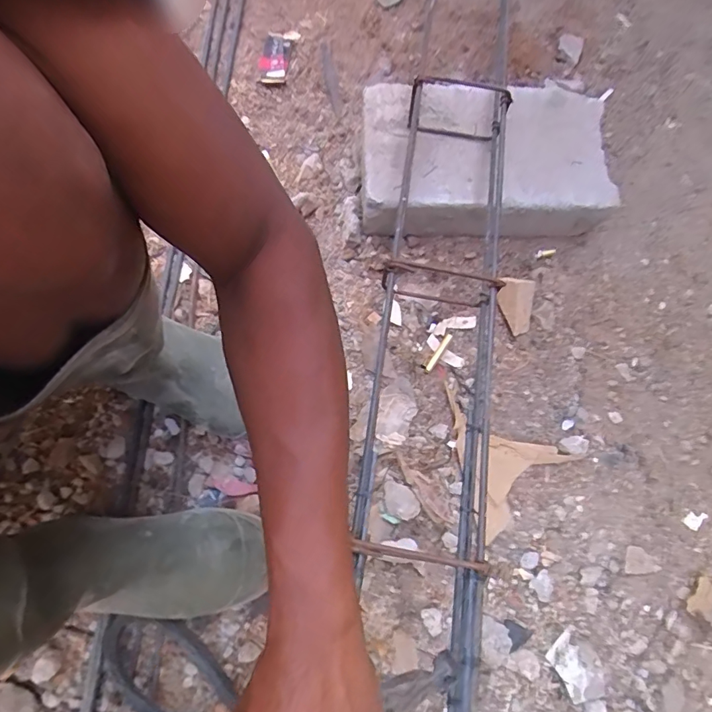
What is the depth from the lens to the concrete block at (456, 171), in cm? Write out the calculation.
Edges: (362, 190), (618, 192)
True size across the view ≈ 35.6 cm
Size in pixels = √((618 - 362)² + (192 - 190)²) = 256 px
Focal length ≈ 460 px
Depth = focal length · true size / size in pixels = 460 · 35.6 / 256 = 64.0 cm
